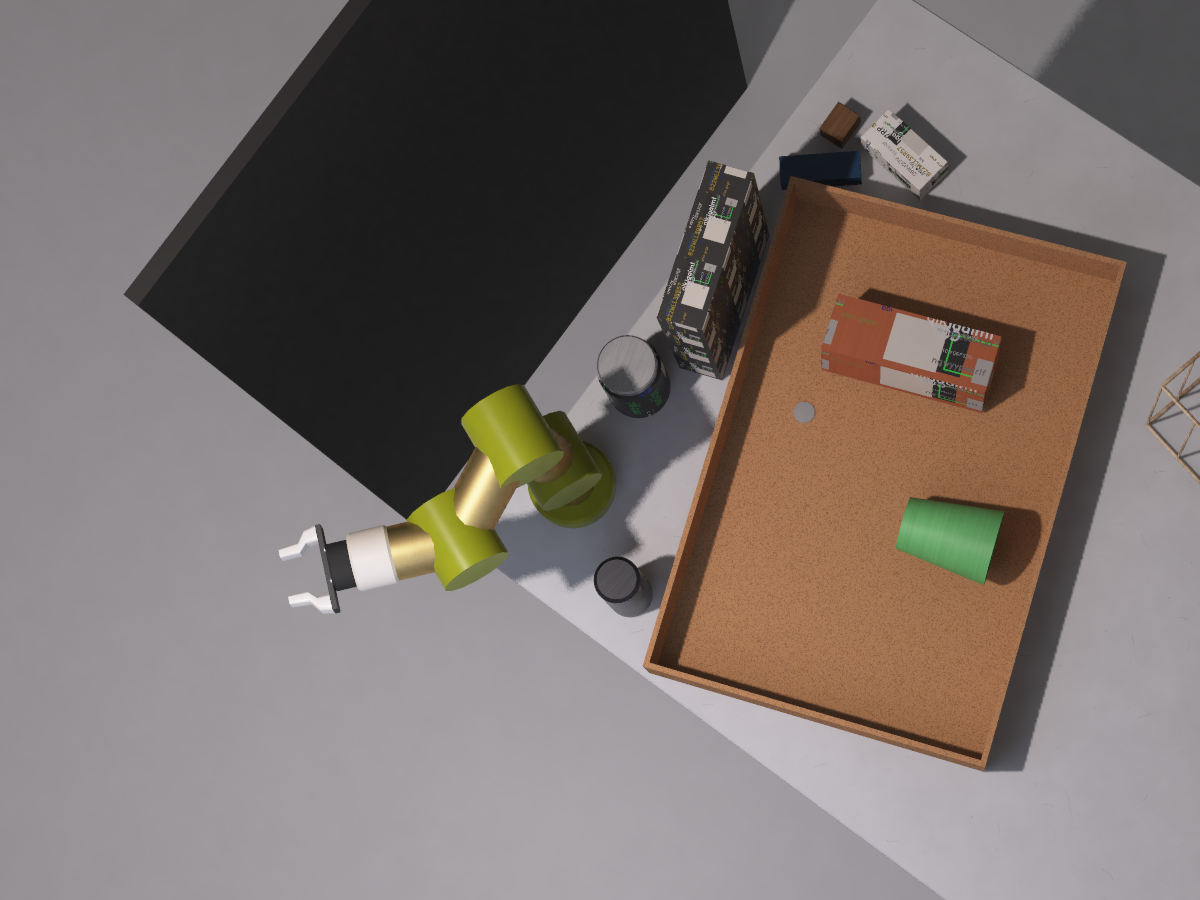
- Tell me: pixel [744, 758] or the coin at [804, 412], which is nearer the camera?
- The coin at [804, 412] is closer to the camera.
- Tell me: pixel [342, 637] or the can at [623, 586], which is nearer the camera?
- The can at [623, 586] is closer to the camera.
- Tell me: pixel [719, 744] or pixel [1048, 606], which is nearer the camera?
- Pixel [1048, 606] is closer to the camera.
